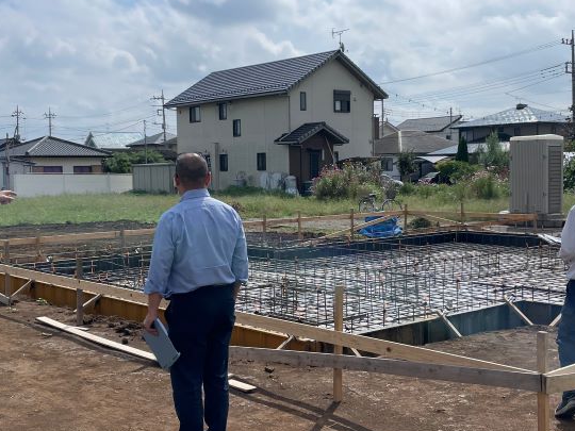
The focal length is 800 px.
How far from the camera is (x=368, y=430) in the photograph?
4.66 metres

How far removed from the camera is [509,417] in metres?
4.84

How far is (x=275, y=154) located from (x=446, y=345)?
26.7 metres

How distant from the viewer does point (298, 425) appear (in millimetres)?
4753

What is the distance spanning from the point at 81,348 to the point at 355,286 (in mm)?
3287

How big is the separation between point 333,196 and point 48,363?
67.2 ft

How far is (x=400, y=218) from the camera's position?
1897 cm

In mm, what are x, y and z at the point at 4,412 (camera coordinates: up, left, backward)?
(-1241, 1780, -5005)

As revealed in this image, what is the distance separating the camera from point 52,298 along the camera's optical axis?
29.9 feet

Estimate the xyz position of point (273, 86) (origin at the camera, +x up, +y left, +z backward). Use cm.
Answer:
(539, 60, -3353)

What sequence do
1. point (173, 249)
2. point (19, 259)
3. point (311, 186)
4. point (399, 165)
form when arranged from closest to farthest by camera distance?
point (173, 249)
point (19, 259)
point (311, 186)
point (399, 165)

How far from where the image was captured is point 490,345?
23.2ft

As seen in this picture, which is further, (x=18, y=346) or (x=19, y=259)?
(x=19, y=259)

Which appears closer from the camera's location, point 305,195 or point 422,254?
point 422,254

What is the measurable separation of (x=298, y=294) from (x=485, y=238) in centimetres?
582

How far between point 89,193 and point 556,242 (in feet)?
97.1

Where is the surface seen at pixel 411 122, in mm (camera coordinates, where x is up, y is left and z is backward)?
(8520, -11423, -73732)

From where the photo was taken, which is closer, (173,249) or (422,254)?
(173,249)

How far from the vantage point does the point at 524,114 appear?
45528 millimetres

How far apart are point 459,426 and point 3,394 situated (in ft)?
9.95

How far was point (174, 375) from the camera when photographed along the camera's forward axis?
3.89 m

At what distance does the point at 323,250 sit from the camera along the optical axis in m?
12.4

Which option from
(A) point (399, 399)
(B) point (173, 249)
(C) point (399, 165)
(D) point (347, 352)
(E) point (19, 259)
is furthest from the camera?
(C) point (399, 165)
